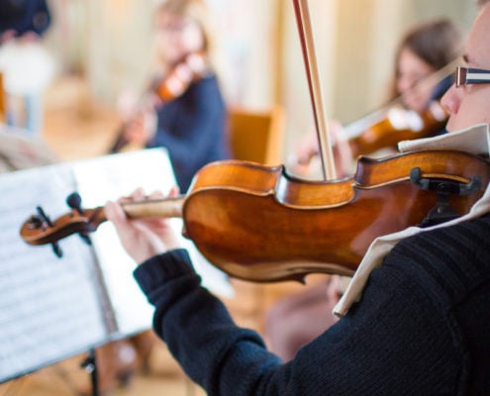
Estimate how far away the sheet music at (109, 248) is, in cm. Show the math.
Edge pixels: (99, 157), (150, 327)
True span ≈ 29.4 cm
Span in pixels = √((150 − 99)² + (327 − 157)²) = 177 px
Focal length ≈ 570 px
Distance from the camera = focal length × true span ÷ span in pixels = 570 × 29.4 ÷ 177 = 94.7 cm
